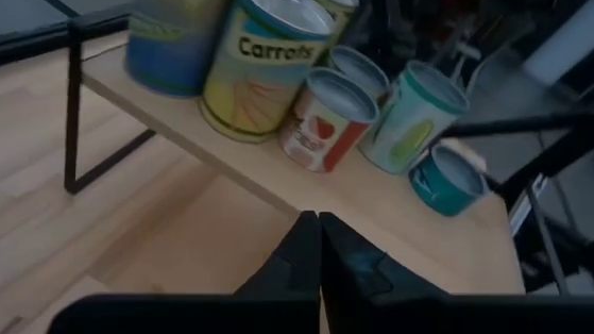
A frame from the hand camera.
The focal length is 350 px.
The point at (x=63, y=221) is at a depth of 31 cm.
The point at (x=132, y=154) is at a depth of 39 cm.
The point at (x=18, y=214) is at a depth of 30 cm.
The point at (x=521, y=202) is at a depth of 66 cm.
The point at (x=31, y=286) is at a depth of 26 cm.
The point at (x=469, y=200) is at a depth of 33 cm.
